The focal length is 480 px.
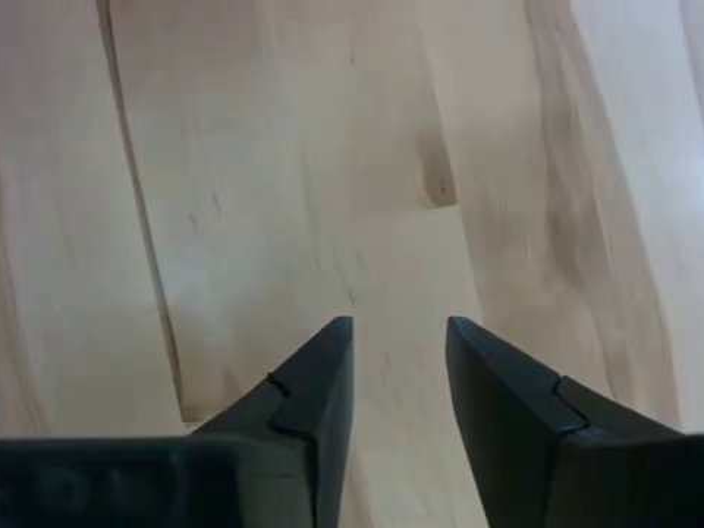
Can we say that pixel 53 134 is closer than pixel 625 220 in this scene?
Yes

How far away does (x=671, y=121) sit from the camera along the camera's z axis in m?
0.149

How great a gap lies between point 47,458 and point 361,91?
0.399 ft

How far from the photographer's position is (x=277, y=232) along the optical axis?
0.132 metres

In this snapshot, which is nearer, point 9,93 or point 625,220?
point 9,93

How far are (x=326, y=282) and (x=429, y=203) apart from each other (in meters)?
0.037

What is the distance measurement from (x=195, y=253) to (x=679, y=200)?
148 mm

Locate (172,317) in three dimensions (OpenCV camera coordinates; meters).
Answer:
(-0.047, 0.014, 0.128)

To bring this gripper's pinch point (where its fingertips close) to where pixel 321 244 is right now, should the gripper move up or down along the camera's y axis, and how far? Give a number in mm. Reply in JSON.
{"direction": "up", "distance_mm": 24}

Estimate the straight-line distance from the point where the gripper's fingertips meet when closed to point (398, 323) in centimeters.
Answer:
2.6

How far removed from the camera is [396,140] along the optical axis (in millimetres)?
137

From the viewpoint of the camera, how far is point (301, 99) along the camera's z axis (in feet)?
0.440

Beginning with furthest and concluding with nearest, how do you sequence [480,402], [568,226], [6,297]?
[568,226]
[6,297]
[480,402]

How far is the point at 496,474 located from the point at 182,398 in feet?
0.277

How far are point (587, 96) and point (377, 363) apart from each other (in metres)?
0.104

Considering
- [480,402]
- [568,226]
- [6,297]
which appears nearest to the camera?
[480,402]

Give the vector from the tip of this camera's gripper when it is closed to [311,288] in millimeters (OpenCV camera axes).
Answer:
(-24, -11, 24)

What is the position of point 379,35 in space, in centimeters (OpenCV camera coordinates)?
(0.8, -6.6, 13.7)

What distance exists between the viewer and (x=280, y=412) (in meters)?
0.064

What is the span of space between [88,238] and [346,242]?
0.068 meters

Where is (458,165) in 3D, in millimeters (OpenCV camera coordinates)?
(31, -29, 139)

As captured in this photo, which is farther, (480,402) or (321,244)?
(321,244)

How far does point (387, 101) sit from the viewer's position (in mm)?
137

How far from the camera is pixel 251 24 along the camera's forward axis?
13.3cm

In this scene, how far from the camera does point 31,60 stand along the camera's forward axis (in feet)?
0.411

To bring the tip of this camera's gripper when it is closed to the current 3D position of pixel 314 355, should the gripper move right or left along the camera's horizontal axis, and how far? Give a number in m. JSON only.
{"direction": "left", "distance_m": 0.020}

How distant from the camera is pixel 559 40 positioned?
5.70 inches
